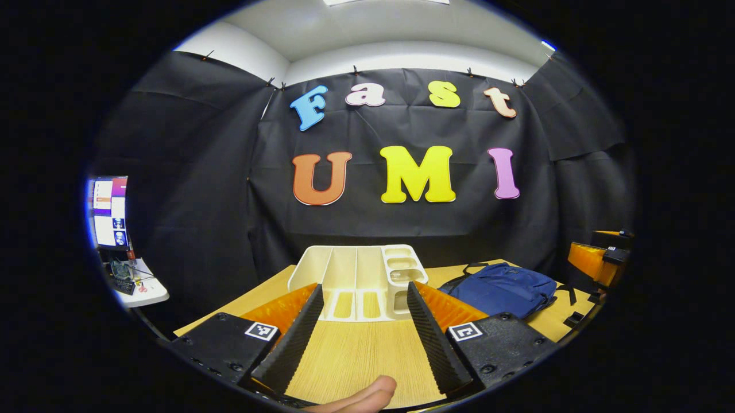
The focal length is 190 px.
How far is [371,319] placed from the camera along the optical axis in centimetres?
37.6

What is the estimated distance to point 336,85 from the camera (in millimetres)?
827

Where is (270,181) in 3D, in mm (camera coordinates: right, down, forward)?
(-480, -157, 811)

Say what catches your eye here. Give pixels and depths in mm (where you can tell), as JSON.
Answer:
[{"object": "blue schoolbag", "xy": [505, 289]}, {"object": "white desktop bookshelf", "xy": [359, 280], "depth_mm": 562}, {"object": "monitor", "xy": [108, 210]}, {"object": "small white side table", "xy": [151, 291]}, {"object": "wooden table", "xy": [356, 355]}]

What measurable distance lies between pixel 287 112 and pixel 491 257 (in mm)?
1415

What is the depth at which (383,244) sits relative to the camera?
774mm

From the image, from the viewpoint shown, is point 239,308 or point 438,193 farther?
point 438,193

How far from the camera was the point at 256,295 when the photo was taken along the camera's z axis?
1.408ft

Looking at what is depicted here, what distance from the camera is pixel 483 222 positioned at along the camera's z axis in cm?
71.3

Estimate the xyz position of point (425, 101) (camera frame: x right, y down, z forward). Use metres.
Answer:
(0.311, -0.645, 0.762)

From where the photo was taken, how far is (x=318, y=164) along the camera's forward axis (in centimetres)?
81.6

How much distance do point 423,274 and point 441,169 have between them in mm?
557

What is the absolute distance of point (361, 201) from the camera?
803 millimetres

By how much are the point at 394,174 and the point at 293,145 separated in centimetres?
53.8

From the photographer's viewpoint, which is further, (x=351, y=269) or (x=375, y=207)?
(x=375, y=207)

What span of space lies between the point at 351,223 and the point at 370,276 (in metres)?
0.304

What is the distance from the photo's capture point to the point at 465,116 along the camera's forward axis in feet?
2.385

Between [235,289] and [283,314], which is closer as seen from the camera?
[283,314]
